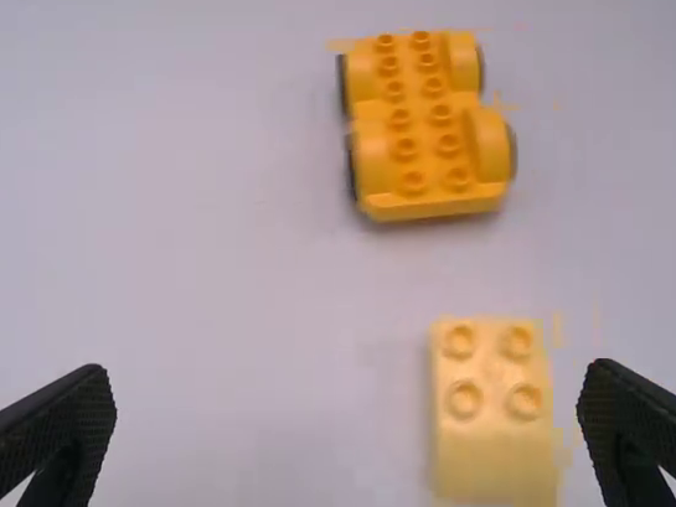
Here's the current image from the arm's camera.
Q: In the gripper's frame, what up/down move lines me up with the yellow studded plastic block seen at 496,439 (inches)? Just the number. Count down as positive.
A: 1.5
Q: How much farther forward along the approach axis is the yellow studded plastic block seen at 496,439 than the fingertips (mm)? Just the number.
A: 18
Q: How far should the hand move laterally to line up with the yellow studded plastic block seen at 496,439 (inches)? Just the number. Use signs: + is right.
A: 1.6
